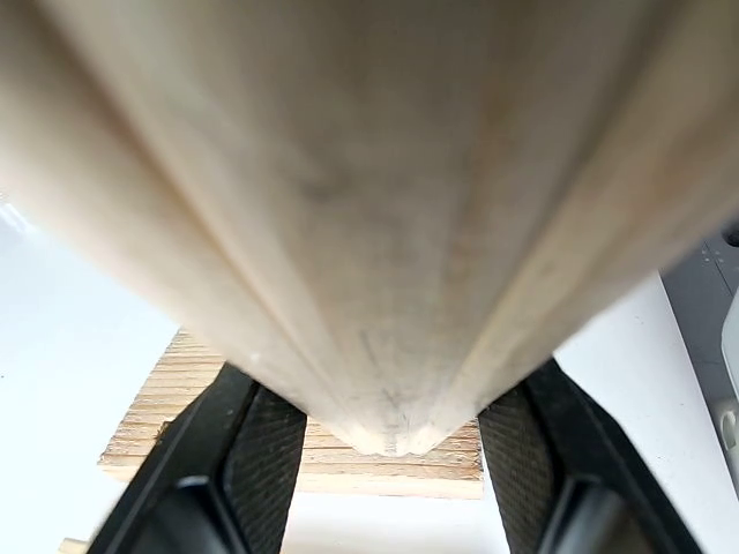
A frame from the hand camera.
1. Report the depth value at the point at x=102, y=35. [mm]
30 mm
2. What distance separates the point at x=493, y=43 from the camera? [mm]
30 mm
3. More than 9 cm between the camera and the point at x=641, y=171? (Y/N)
N
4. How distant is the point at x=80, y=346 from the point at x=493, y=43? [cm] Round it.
39 cm
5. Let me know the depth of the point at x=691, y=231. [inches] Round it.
2 in
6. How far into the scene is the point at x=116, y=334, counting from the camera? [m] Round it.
0.31 m
